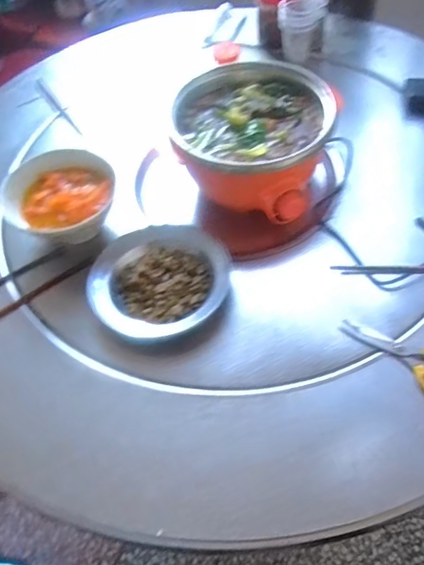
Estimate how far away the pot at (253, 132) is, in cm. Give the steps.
Edges: (169, 130), (333, 130)
Real size ~ 26.5 cm
Size in pixels = 333 - 169 = 164 px
Focal length ~ 490 px
Depth = focal length * real size / size in pixels = 490 * 26.5 / 164 = 79.2 cm
